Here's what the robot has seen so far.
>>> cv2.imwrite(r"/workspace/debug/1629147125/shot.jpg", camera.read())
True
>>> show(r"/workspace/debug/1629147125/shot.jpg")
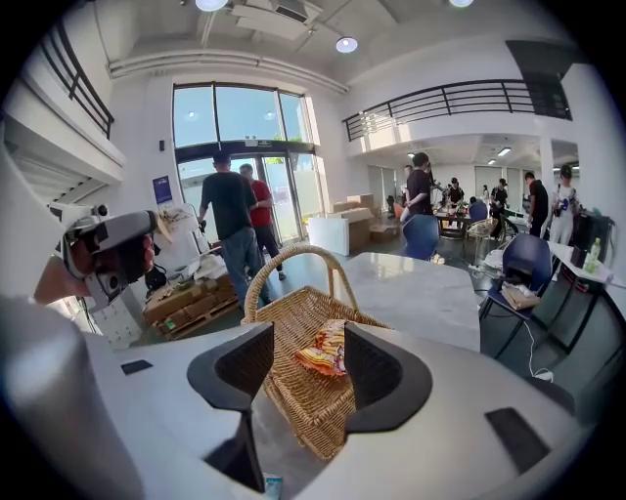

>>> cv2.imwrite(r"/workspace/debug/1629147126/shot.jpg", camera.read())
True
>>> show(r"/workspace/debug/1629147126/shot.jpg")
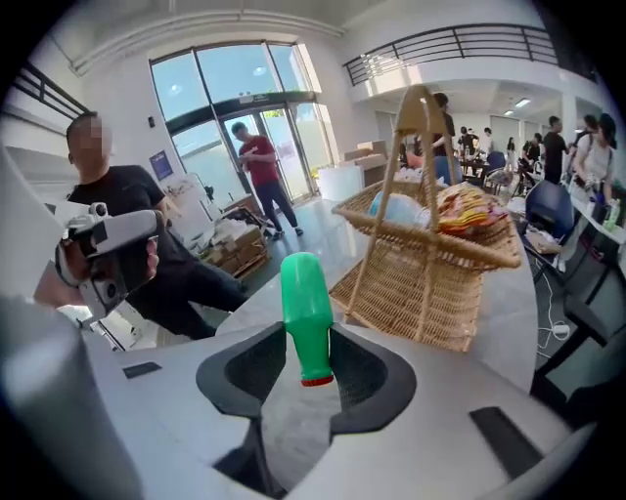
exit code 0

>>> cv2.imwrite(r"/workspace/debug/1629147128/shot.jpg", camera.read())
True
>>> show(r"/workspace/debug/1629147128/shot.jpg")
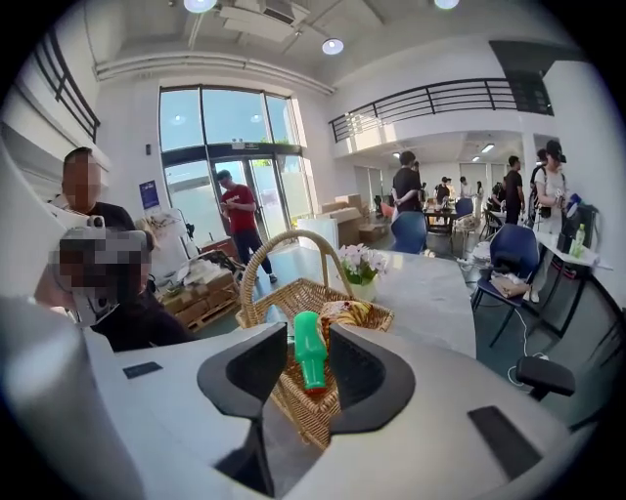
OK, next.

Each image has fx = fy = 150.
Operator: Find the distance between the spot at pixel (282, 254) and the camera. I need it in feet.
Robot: 11.2 feet
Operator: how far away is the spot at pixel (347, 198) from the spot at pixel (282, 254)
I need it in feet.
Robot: 6.8 feet
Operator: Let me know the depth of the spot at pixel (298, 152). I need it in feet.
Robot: 12.1 feet
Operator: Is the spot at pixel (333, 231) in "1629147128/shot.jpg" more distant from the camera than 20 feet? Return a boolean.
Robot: false
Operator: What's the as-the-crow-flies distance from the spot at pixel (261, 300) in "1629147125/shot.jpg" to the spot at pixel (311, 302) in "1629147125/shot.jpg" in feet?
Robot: 5.7 feet
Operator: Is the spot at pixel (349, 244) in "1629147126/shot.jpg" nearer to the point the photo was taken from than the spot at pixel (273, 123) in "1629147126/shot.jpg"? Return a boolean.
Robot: true
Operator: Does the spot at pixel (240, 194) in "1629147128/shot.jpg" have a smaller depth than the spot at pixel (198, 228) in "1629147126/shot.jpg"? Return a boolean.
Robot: true
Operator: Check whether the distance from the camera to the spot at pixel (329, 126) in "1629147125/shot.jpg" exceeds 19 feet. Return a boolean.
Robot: false
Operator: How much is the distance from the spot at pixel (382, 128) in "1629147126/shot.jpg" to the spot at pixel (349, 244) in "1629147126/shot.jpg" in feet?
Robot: 20.3 feet
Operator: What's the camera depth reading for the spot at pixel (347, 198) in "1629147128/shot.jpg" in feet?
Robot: 11.4 feet
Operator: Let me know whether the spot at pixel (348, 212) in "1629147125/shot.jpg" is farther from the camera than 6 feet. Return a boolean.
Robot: true
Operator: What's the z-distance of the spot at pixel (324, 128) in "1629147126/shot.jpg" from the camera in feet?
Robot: 10.4 feet
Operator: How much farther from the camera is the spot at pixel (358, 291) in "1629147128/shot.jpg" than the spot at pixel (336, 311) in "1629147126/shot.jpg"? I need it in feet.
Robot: 0.6 feet
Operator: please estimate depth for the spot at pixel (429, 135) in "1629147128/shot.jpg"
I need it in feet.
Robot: 7.9 feet
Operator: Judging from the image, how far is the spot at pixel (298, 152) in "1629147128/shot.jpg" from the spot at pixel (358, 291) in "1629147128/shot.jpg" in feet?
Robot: 14.4 feet
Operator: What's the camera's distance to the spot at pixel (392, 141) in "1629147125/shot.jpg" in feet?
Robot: 9.9 feet
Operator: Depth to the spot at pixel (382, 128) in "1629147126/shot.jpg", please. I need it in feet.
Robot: 13.4 feet
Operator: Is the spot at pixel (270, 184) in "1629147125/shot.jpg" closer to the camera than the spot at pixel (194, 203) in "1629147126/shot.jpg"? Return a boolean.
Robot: false
